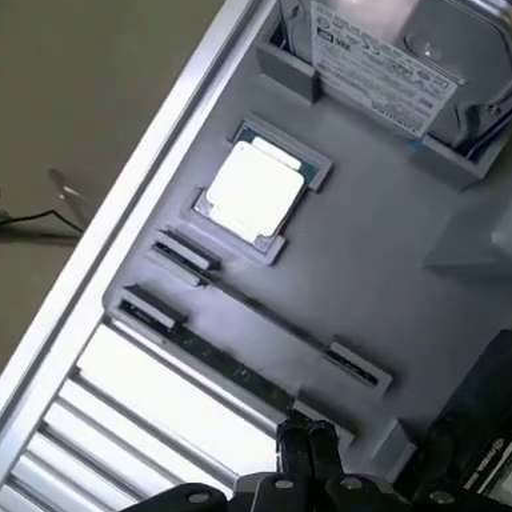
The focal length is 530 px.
Packing a shelf left to right in the order shown in the photo, does the hard drive go in before or after the square silver processor chip near [258, 184]?
Answer: after
If tape were laid horizontally from the left edge of the picture, which would it reach only using more tape, the hard drive or the square silver processor chip near [258, 184]?
Answer: the hard drive
Suppose a depth sensor read the square silver processor chip near [258, 184] as exactly as far away as the hard drive, and the reading for the hard drive was accurate. Was the reading for the square silver processor chip near [258, 184] too high or too low?
Answer: too low
Suppose the square silver processor chip near [258, 184] and the hard drive were aligned directly in front of the lens, one behind the other. Which would be hidden, the square silver processor chip near [258, 184] or the hard drive?
Answer: the square silver processor chip
